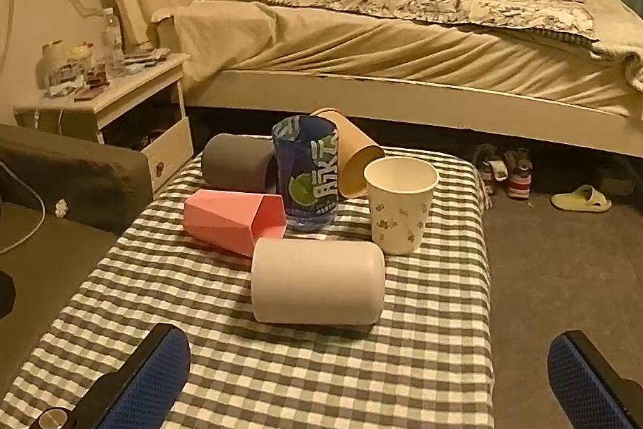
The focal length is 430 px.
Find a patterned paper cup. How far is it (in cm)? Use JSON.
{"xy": [400, 205], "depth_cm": 39.6}
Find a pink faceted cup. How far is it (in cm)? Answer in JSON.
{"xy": [234, 221], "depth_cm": 38.7}
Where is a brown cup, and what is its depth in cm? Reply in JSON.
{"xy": [355, 151], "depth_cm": 47.4}
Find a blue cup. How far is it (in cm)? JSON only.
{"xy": [309, 183], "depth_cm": 42.6}
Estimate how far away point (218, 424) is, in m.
0.269
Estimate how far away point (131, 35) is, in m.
1.306
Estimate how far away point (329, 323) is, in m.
0.336
